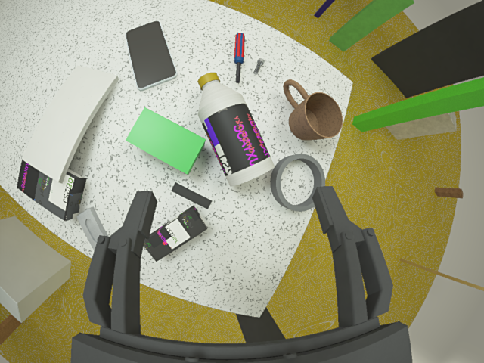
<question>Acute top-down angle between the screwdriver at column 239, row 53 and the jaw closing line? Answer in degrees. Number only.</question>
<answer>87</answer>
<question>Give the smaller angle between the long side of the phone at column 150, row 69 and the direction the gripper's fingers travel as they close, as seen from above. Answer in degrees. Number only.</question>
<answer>69</answer>
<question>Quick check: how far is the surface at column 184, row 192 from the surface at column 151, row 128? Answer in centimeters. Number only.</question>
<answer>10</answer>
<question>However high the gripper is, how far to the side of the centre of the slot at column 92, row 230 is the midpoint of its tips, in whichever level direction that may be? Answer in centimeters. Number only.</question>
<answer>21</answer>
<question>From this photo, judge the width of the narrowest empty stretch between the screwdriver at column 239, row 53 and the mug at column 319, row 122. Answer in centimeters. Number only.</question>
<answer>7</answer>
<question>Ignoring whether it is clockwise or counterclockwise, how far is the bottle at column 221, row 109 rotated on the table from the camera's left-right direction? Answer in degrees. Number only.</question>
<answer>65</answer>
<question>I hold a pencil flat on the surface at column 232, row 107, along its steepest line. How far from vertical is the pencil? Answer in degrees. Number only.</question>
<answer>82</answer>
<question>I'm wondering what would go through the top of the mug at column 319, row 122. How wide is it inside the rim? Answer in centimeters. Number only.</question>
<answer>7</answer>
